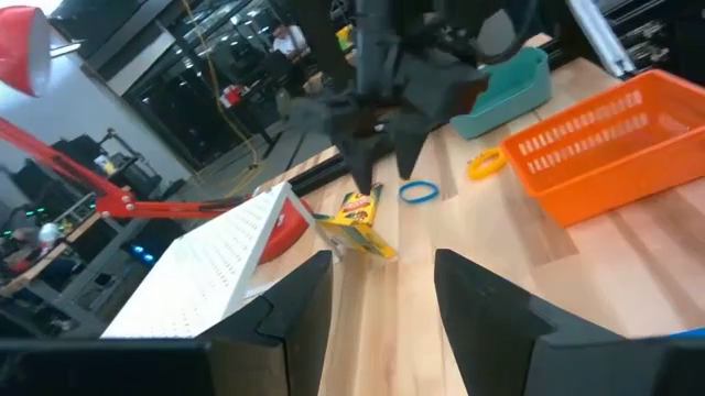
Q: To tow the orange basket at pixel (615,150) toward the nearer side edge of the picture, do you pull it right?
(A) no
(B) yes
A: (B) yes
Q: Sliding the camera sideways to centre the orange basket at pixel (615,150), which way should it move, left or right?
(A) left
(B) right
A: (B) right
